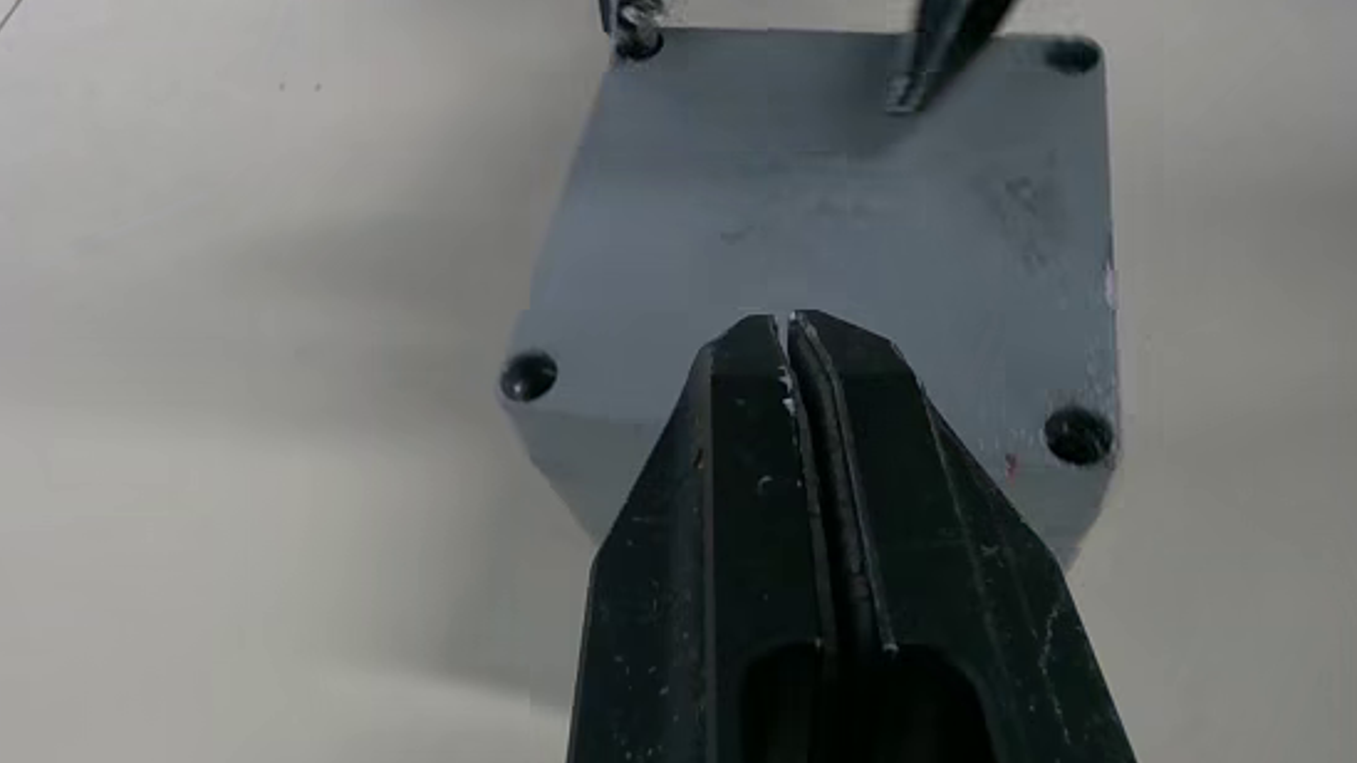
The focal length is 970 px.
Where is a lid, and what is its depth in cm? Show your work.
Pixel: (835, 199)
Edges: (530, 289), (1115, 302)
Span in pixels = sqrt((1115 - 530)^2 + (302 - 289)^2) = 585 px
Actual span ≈ 7.1 cm
Depth = focal length * actual span / span in pixels = 970 * 7.1 / 585 = 11.8 cm
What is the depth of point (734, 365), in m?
0.079
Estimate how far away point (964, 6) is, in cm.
12.2
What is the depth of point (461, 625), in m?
0.158
